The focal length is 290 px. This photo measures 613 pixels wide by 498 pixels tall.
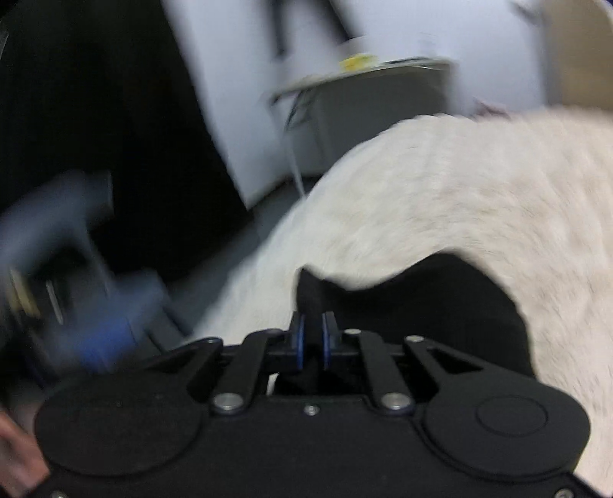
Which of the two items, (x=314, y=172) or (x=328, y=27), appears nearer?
(x=328, y=27)

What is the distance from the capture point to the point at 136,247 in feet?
4.097

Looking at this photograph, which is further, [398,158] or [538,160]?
[398,158]

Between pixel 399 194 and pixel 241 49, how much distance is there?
6.540 ft

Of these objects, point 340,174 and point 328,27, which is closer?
point 340,174

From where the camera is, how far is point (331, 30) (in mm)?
1266

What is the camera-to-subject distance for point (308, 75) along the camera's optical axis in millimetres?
1603

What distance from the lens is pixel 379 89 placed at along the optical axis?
146.1 cm

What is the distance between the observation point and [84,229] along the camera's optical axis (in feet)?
2.063

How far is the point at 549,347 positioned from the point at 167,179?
1590 mm

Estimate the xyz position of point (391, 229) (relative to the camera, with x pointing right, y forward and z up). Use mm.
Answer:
(109, 385, 38)

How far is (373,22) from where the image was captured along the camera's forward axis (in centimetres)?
118.7

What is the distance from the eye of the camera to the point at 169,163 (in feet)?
4.341

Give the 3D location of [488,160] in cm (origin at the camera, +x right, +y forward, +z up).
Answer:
(33.5, 44.8, 18.3)

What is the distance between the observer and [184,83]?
4.134 feet

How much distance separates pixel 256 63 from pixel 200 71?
43.3 cm

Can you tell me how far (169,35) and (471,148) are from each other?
5.316 feet

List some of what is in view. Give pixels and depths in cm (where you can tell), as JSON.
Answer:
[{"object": "cream fluffy blanket", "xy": [459, 199], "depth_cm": 37.6}, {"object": "black garment", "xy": [440, 306]}]
